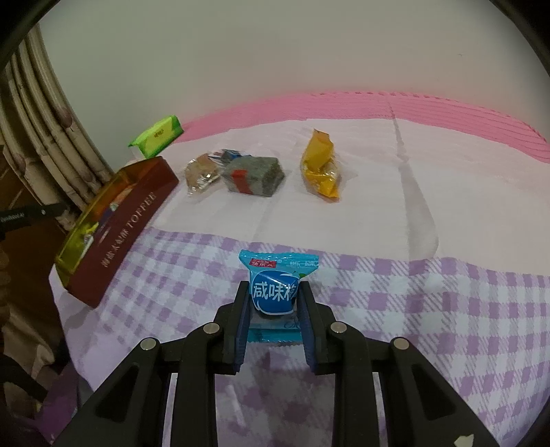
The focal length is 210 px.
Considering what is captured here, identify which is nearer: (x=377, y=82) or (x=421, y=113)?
(x=421, y=113)

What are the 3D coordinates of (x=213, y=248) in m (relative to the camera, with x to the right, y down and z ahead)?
(-0.055, 0.013, 0.189)

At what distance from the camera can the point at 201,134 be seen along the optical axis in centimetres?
41.8

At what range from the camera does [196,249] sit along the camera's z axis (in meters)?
0.20

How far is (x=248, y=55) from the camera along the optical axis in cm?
35.1

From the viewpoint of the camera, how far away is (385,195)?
0.17m

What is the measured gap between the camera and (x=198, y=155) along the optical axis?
13.58 inches

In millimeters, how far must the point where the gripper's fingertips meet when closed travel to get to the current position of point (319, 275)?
35

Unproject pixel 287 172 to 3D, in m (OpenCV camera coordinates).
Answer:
(0.015, -0.069, 0.231)

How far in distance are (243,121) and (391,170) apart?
0.32 metres

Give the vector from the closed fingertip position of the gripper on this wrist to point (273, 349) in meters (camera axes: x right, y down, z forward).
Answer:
(-0.002, 0.037, -0.008)

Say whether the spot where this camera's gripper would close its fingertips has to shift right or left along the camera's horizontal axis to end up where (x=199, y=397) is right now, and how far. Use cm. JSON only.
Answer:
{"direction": "left", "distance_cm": 2.1}

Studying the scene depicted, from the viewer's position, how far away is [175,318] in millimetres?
152

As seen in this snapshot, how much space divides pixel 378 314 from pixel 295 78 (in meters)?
0.47

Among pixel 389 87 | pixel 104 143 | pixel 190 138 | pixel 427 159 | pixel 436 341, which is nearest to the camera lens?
pixel 436 341

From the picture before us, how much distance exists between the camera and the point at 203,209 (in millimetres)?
231

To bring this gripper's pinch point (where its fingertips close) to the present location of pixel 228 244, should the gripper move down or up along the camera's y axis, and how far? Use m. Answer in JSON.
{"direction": "up", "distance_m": 0.027}

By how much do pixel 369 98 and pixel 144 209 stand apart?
0.44 metres

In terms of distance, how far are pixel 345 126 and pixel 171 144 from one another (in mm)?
422

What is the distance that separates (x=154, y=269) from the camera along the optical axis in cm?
19.5

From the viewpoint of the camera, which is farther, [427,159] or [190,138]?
[190,138]

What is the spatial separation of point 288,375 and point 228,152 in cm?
24.9

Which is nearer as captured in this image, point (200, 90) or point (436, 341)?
point (436, 341)

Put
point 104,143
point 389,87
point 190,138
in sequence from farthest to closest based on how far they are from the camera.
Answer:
point 104,143 → point 190,138 → point 389,87

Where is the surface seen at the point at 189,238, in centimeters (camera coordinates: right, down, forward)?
(-8.7, 0.4, 20.7)

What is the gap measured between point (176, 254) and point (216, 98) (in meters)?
0.47

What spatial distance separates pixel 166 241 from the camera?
0.709ft
